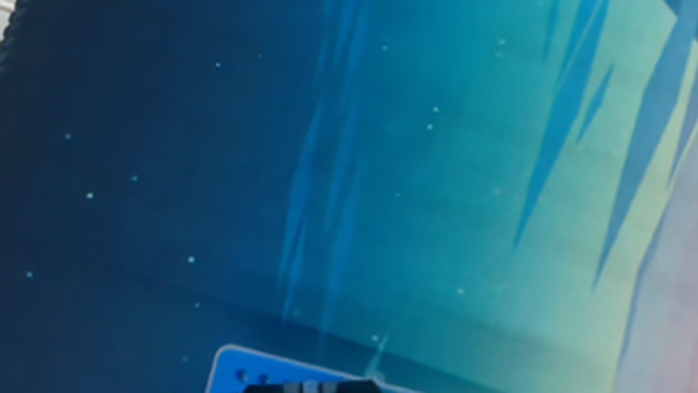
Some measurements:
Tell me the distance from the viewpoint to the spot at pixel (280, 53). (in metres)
around 0.374 m
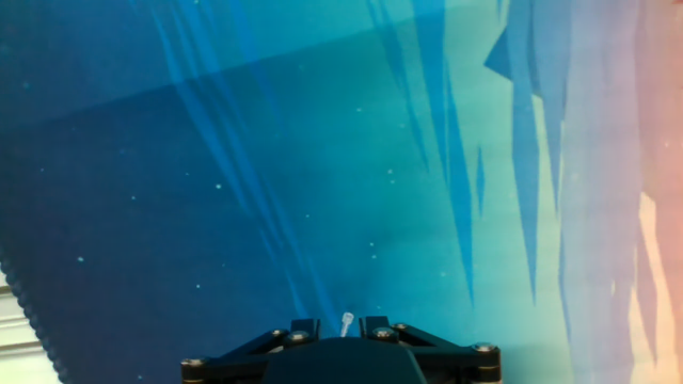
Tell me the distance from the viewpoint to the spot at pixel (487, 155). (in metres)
around 0.253 m
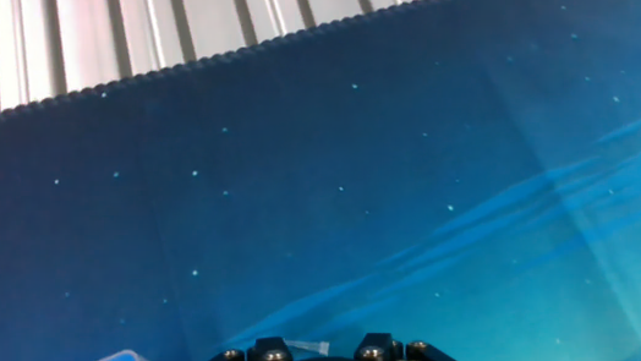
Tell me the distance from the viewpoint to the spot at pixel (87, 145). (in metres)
around 0.329 m
